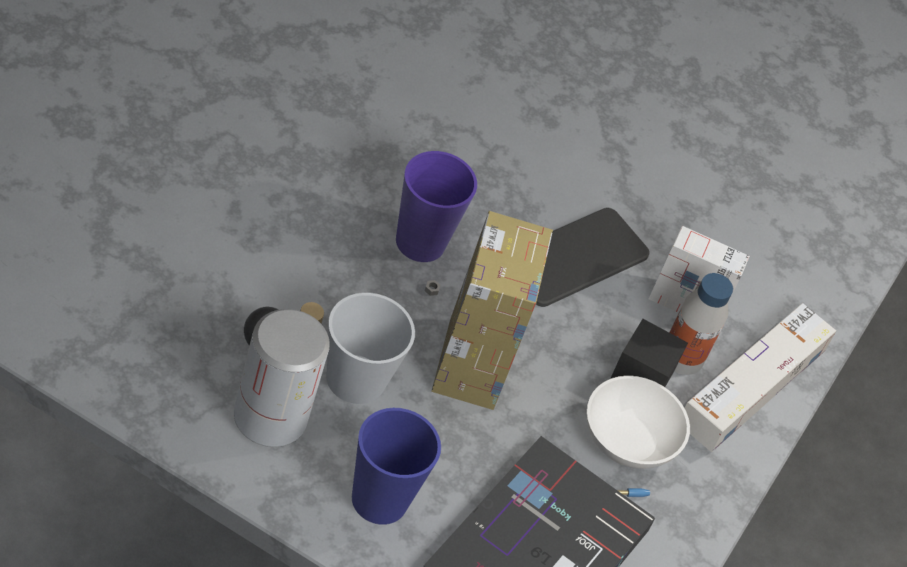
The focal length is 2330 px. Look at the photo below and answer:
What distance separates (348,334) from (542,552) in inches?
10.56

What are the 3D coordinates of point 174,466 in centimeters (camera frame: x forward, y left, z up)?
(201.4, 24.1, -15.8)

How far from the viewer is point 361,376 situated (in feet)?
6.727

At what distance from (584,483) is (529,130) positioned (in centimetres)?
43.6

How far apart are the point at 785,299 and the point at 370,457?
0.495m

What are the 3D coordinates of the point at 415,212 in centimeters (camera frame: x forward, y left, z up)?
(215.4, 3.5, 6.5)

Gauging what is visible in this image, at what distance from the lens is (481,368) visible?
2.082 metres

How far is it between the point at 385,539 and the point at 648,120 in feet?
1.977

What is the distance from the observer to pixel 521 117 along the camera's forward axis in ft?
7.739

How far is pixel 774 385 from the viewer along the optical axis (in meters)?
2.168

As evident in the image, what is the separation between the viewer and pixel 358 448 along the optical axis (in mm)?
1962

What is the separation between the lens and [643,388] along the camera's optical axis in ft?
7.039

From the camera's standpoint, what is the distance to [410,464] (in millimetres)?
2023

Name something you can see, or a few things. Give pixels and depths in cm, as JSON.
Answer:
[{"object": "cup", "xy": [433, 203], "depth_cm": 213.6}, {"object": "phone", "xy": [588, 254], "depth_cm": 225.4}]

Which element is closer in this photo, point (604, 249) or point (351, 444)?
point (351, 444)

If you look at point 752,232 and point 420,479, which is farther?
point 752,232

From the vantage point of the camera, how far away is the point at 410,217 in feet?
7.106
